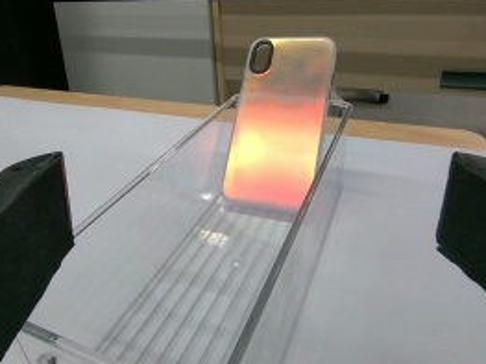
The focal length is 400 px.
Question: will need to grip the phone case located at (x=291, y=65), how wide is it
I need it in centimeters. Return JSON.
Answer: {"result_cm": 6.8}

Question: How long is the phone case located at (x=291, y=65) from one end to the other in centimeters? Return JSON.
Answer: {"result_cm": 13.8}

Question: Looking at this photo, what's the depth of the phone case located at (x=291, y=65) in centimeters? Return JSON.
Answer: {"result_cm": 32.9}

